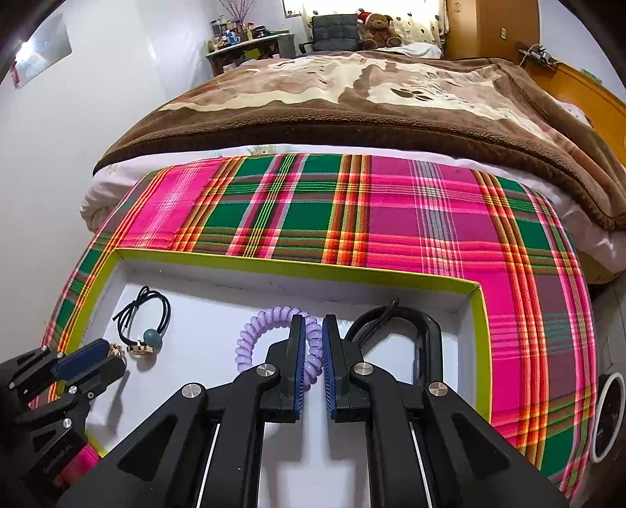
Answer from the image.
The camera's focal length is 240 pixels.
Figure out whether pixel [206, 324] or pixel [457, 116] is nearer the camera.
Answer: Pixel [206, 324] is closest.
Less than 71 mm from the camera: is that where pixel [435, 358] is? Return a boolean.
Answer: false
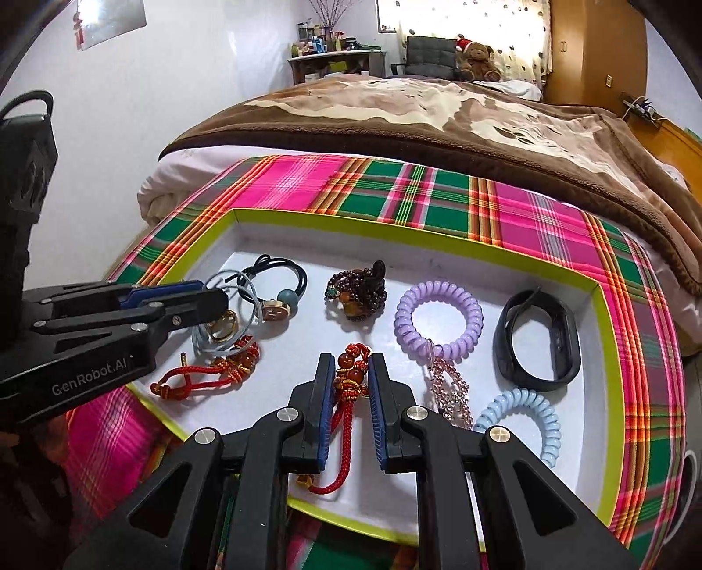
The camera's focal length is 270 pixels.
Figure out whether pixel [468, 336] or pixel [305, 91] is nearer the camera.
Answer: Pixel [468, 336] is closest.
Less than 56 mm from the camera: is that where pixel [513, 299] is? Return a boolean.
Answer: false
